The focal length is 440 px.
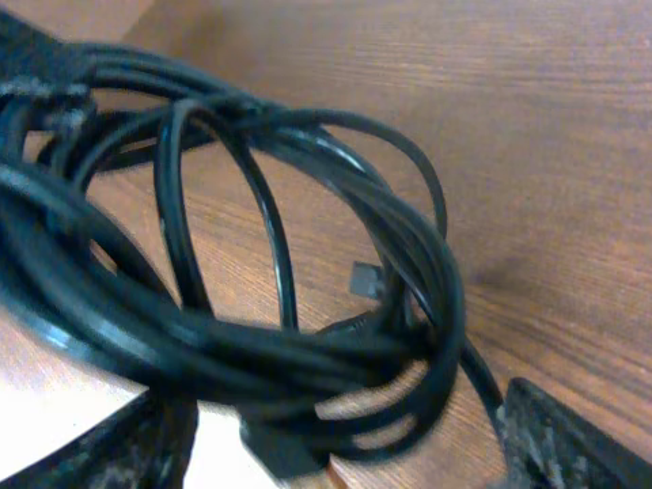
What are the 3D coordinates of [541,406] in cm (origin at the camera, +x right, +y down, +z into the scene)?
(3.8, 2.9, 7.5)

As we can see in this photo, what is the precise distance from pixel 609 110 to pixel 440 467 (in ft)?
0.69

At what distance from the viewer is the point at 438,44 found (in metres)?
0.34

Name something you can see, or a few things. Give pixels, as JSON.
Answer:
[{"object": "looped cords", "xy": [317, 359]}]

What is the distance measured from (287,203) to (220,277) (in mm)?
76

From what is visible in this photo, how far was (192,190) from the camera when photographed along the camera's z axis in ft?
1.37

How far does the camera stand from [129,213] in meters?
0.46

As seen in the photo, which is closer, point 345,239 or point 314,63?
point 345,239

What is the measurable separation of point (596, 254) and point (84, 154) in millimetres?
212

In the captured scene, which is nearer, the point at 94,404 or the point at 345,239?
the point at 345,239

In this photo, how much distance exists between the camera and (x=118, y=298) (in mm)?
81

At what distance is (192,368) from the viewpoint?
0.08 metres

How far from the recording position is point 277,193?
0.35 metres

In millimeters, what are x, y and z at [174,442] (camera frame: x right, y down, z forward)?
(-28, 36, 83)

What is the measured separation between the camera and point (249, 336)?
0.08 metres

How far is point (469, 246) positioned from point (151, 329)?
197mm

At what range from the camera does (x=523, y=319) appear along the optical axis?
20.7cm

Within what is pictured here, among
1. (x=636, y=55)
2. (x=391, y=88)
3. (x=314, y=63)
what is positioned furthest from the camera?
(x=314, y=63)
